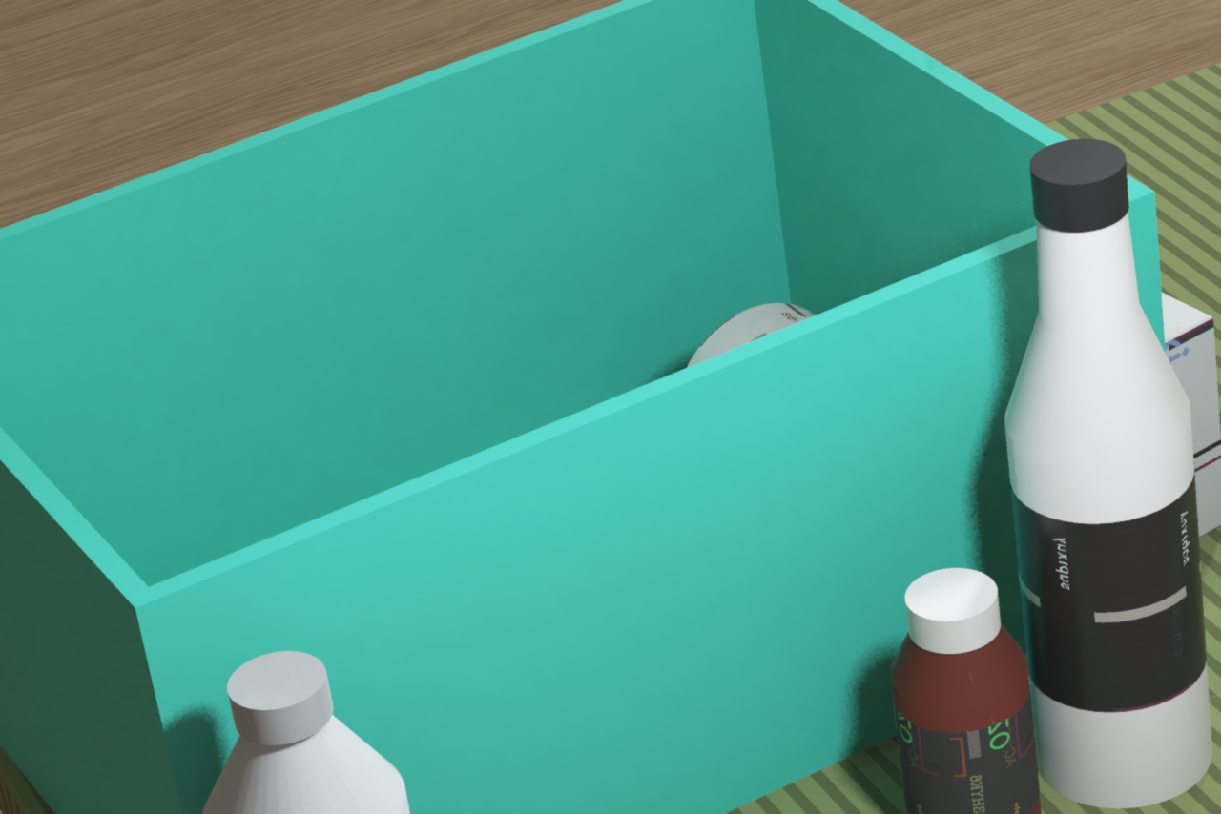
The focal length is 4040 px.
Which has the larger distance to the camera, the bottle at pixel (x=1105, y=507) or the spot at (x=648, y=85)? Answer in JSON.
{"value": "spot at (x=648, y=85)"}
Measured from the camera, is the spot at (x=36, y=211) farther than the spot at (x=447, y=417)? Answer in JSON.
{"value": true}
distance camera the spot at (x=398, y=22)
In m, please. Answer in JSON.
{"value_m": 3.93}
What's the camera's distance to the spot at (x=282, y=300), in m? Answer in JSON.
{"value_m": 1.51}
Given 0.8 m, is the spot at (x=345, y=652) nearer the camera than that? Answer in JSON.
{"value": false}
